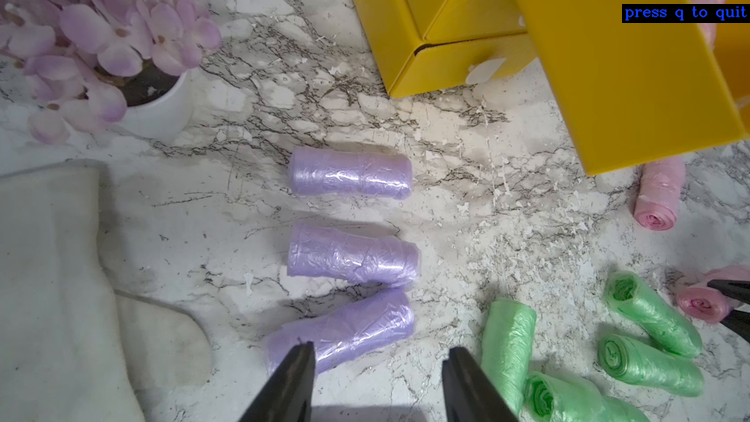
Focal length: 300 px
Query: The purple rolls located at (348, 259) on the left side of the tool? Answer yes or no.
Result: yes
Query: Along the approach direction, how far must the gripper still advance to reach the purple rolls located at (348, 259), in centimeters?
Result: The approach depth from the fingertips to the purple rolls located at (348, 259) is about 11.0 cm.
